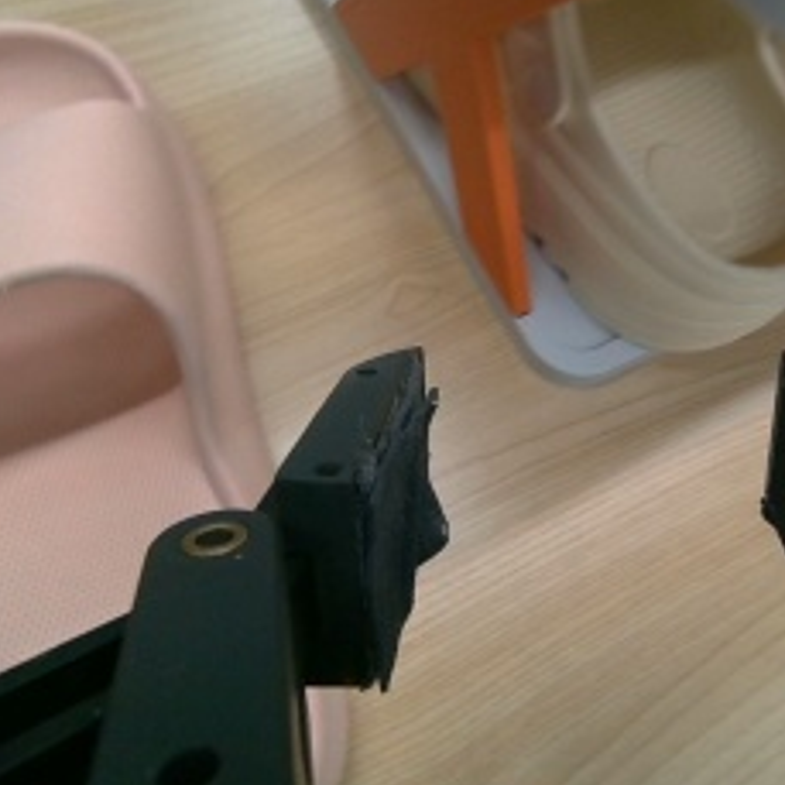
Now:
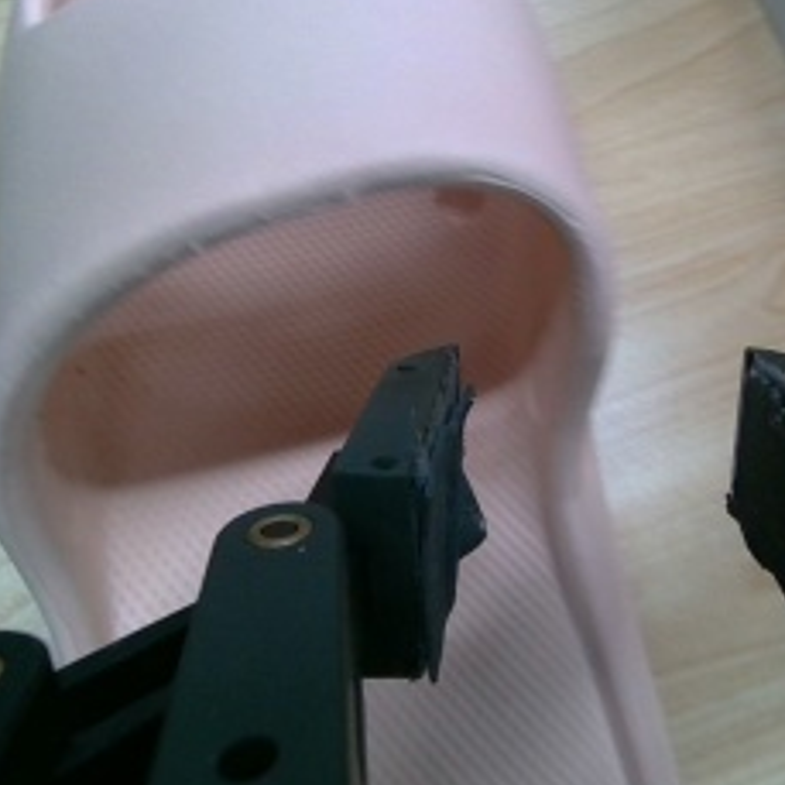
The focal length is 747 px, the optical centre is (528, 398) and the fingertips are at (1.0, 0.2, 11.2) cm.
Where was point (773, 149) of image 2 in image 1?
[389, 208]
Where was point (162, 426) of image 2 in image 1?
out of view
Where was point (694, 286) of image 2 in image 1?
[335, 307]
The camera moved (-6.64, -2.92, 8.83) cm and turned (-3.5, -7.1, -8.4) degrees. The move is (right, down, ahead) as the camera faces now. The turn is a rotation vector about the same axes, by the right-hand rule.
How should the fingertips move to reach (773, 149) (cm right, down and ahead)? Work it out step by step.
Same point in image 1: (389, 208)
Lens distortion: small
With the camera's turn undone = (389, 208) rotated by (3.5, 7.1, 8.4) degrees = (514, 150)
Parallax in x = 514 - 773 = -259 px
Pixels from centre = 514 - 528 = -14 px
Depth = (focal length · move right - pixels from centre · move ahead) / parallax = (747 · (-6.64) - (-14) · 8.83) / (-259) = (-4960.08 - (-123.62)) / (-259) = -4836.46 / (-259) = 18.7 cm
Right of the camera = (x - centre x) · depth / focal length = (773 - 528) · 18.7 / 747 = 6.1 cm
Down from the camera = (y - centre y) · depth / focal length = (149 - 398) · 18.7 / 747 = -6.2 cm
Offset = (right, down, depth) - fingertips = (6.1, -6.2, 18.7) - (1.0, 0.2, 11.2) = (5.1, -6.4, 7.5) cm
Between the fingers? no
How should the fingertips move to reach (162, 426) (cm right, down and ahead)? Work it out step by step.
Same point in image 1: out of view, so can't triangulate
Depth by eye ≈ 14.7 cm
Right of the camera = (x - centre x) · depth / focal length = (162 - 528) · 14.7 / 747 = -7.2 cm
Down from the camera = (y - centre y) · depth / focal length = (426 - 398) · 14.7 / 747 = 0.6 cm
Offset = (right, down, depth) - fingertips = (-7.2, 0.6, 14.7) - (1.0, 0.2, 11.2) = (-8.2, 0.4, 3.5) cm
Between the fingers? no
